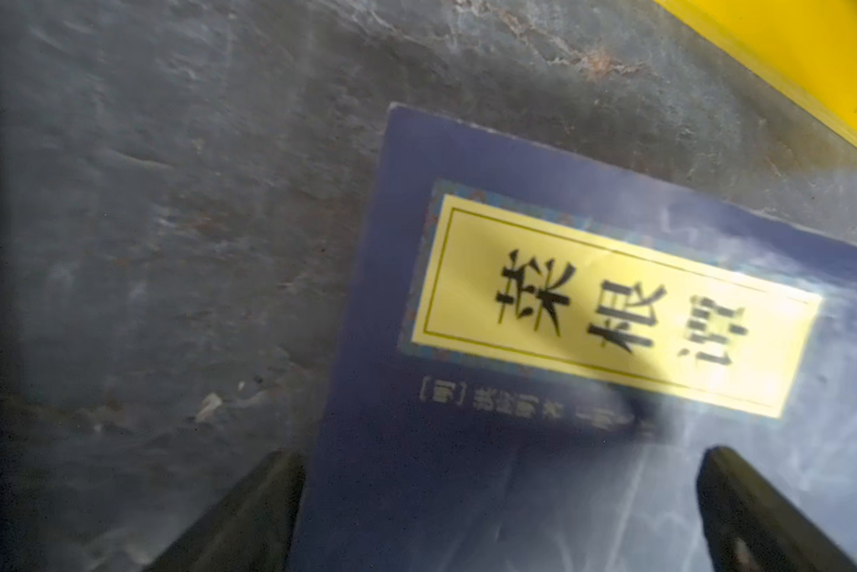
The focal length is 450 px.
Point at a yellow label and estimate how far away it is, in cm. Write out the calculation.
Location: (553, 297)
Opposite edges: (596, 379), (633, 245)
Size in pixels = √((633 − 596)² + (379 − 245)²) = 139 px
Real size ≈ 2.9 cm
Depth = focal length × real size / size in pixels = 450 × 2.9 / 139 = 9.4 cm
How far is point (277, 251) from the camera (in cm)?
11.3
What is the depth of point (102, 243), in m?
0.093
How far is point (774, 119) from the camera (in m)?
0.295
